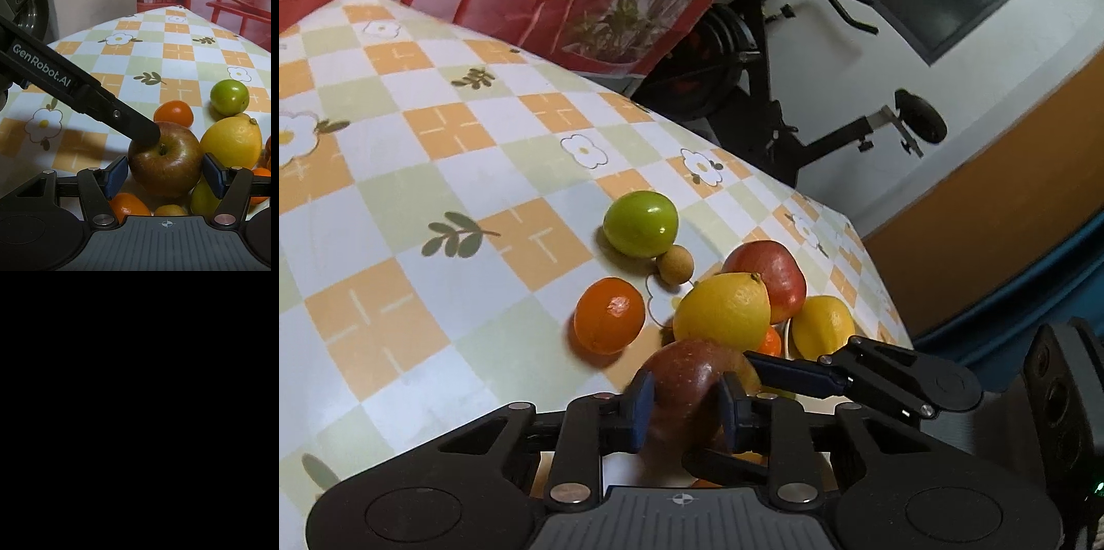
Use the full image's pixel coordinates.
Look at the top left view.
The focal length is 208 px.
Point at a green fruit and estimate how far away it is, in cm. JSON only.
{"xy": [229, 96], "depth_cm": 22.7}
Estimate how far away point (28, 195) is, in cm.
6.5
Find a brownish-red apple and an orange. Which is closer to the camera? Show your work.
Brownish-red apple: pixel (166, 163), depth ≈ 13.0 cm
Orange: pixel (173, 113), depth ≈ 21.3 cm
Comparison: 13.0 < 21.3
Closer to the camera: brownish-red apple
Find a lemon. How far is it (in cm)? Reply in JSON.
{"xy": [232, 142], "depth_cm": 16.0}
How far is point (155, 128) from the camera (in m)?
0.134
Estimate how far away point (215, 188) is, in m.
0.102
